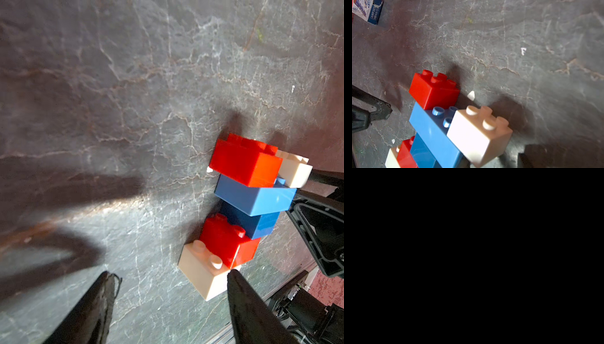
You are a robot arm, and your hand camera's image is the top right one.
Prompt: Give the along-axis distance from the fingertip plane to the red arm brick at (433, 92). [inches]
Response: 1.4 in

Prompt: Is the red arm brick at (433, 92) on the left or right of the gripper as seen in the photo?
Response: Left

